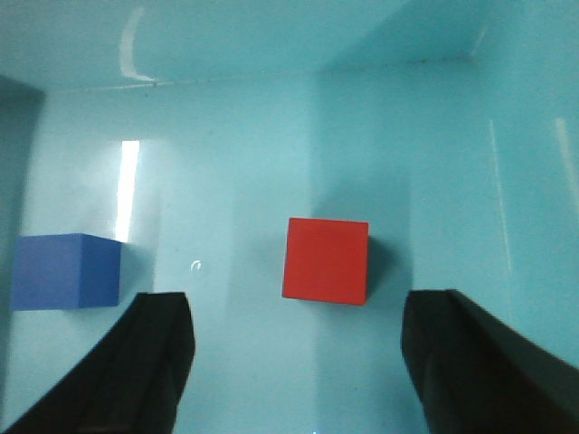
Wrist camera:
1. Where along the depth axis is the pale tub at (272, 54), counting from the camera?
About 0.237 metres
2. Would a 0.02 metres slot accommodate the red cube at (326, 260) widthwise? (yes/no)
No
3. Compute the norm of the vector from the red cube at (326, 260) to the pale tub at (272, 54).
About 0.116 metres
